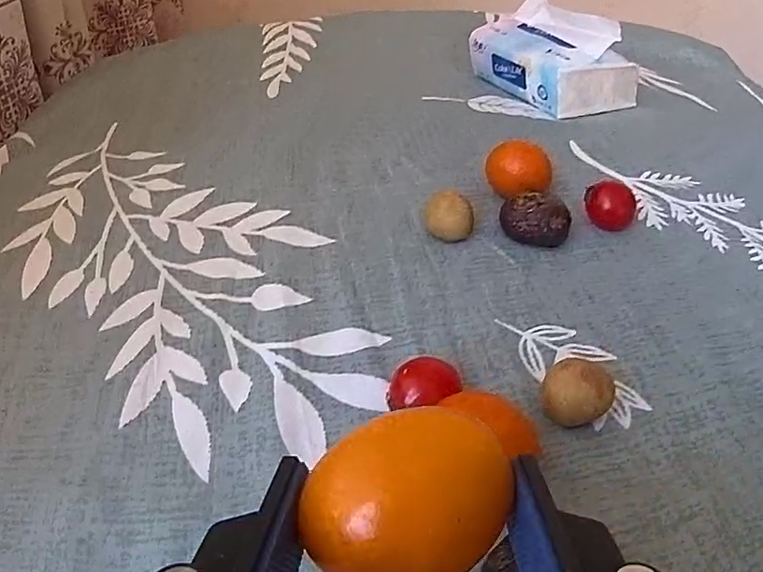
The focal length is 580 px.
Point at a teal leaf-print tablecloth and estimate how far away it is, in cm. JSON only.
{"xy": [38, 455], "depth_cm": 19.8}
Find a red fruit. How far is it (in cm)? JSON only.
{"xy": [611, 205], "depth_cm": 30.2}
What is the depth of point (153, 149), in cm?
39.3
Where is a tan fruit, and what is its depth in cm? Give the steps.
Location: (578, 392)
Edge pixels: (578, 359), (578, 427)
Apparent span = 427 - 359 = 68 px
Real span ≈ 2.5 cm
Distance from the camera = focal length × real span / apparent span = 580 × 2.5 / 68 = 21.3 cm
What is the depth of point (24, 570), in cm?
15.9
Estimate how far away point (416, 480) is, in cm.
10.1
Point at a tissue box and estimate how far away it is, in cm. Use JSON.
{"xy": [554, 67], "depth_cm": 39.6}
